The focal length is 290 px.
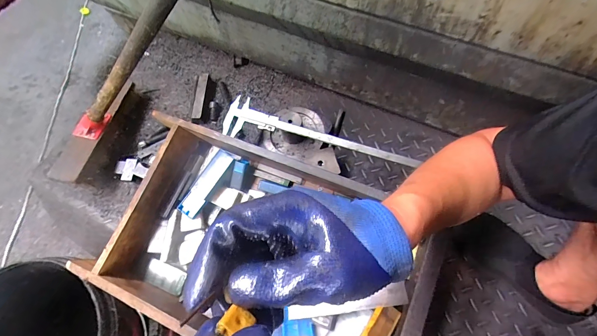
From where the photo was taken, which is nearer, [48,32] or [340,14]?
[340,14]

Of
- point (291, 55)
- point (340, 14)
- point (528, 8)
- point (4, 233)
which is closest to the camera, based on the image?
point (528, 8)

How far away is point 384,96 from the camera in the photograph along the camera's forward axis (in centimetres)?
61.9

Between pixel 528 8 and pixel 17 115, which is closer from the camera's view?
pixel 528 8

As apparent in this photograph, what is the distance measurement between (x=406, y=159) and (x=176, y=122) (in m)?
0.432

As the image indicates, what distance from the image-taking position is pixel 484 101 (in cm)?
52.0

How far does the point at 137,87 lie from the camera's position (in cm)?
74.9

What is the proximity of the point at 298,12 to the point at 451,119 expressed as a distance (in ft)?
1.186

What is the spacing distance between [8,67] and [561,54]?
1.664m

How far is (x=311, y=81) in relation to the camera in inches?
27.14

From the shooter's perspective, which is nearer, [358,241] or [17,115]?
[358,241]

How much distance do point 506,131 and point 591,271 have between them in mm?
247

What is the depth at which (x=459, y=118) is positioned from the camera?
573mm

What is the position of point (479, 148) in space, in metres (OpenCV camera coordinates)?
(0.201, -0.022, 0.323)

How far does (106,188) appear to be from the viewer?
2.115 ft

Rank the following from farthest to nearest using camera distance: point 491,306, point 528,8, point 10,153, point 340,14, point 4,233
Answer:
point 10,153 → point 4,233 → point 491,306 → point 340,14 → point 528,8

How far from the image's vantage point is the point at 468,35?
1.237 feet

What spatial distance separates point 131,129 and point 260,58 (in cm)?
36.1

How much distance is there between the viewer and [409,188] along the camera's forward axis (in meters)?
0.265

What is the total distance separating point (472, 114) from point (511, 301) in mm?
348

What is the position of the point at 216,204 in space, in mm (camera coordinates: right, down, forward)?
(-159, 70, 561)

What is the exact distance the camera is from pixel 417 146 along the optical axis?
638mm

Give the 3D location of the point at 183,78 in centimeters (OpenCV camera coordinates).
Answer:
(-29.7, -23.0, 75.1)
